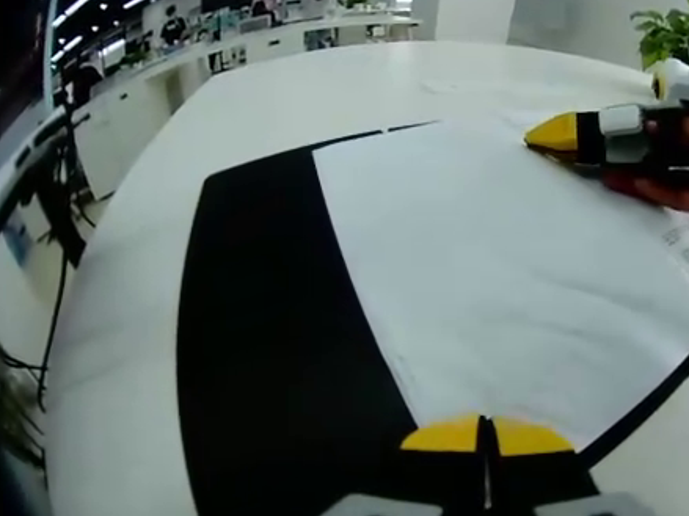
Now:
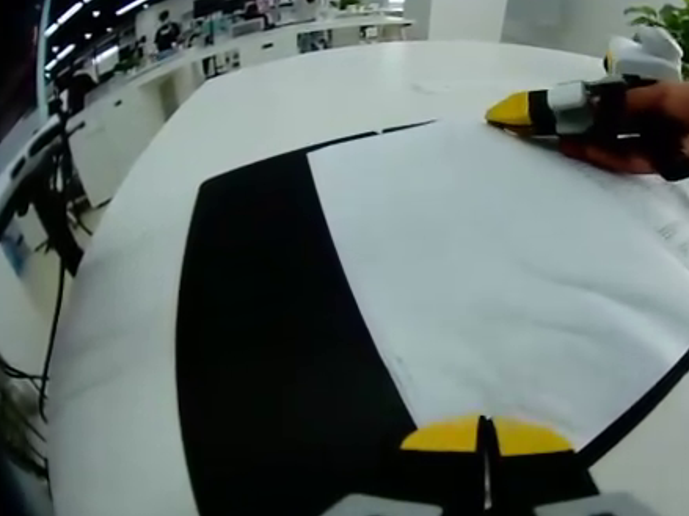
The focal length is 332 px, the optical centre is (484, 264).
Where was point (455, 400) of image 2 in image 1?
[456, 400]
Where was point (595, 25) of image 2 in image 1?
[601, 30]
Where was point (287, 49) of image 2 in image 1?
[294, 46]
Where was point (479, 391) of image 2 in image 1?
[480, 392]
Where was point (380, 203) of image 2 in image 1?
[385, 202]
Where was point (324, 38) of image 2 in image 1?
[330, 36]
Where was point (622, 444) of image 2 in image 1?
[622, 448]
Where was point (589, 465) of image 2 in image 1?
[590, 466]
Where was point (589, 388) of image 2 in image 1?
[590, 391]
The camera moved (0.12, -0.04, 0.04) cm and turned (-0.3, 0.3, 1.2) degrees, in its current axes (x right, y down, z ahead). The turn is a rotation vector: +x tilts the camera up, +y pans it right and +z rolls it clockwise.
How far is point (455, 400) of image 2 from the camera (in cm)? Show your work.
In image 1: (456, 400)
Lens distortion: too large to triangulate
Estimated depth ~ 12.5 cm
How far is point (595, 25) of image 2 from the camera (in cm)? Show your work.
In image 1: (601, 30)
Lens distortion: too large to triangulate
Estimated depth ~ 221.2 cm
